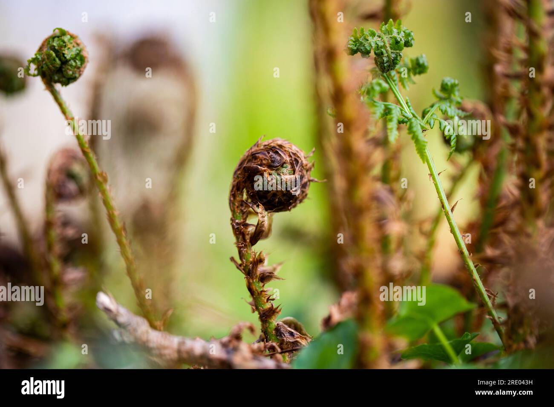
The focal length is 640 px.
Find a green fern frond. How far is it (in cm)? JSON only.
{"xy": [382, 44], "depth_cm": 26.2}
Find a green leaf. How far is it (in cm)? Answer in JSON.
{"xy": [428, 311], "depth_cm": 29.0}
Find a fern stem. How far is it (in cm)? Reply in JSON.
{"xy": [454, 226], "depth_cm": 27.1}
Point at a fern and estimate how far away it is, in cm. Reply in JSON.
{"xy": [413, 121], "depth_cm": 25.5}
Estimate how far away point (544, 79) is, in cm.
31.8
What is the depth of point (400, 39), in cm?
26.3
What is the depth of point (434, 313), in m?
0.289
